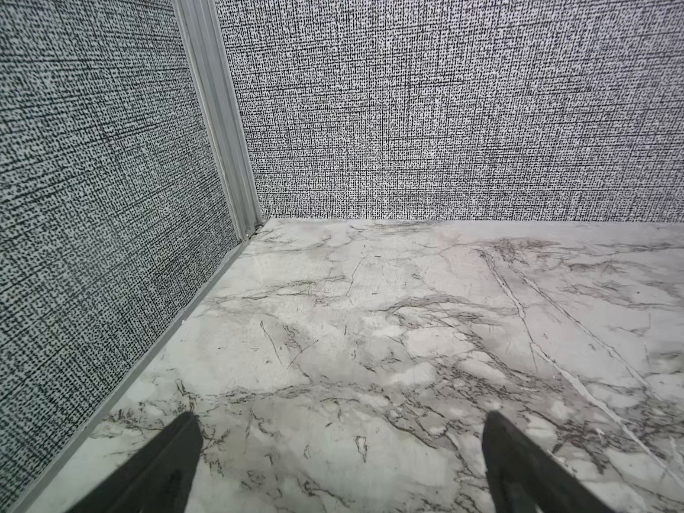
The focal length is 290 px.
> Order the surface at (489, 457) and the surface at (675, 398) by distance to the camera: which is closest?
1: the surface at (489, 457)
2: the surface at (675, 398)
1
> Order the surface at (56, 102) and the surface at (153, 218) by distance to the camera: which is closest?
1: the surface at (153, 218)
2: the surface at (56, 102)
2
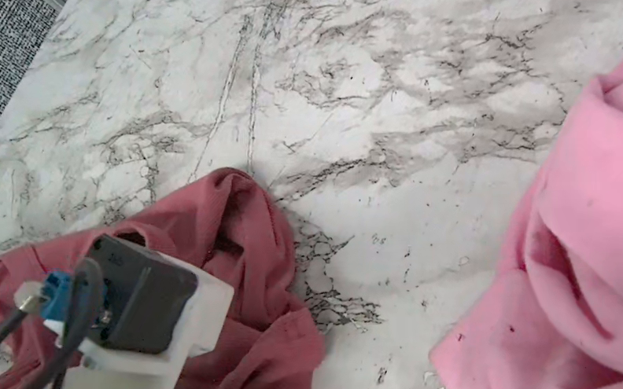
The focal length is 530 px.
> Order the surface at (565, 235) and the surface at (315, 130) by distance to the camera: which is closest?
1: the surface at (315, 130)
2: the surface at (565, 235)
2
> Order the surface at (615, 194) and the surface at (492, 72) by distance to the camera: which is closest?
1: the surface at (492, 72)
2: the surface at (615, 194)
2
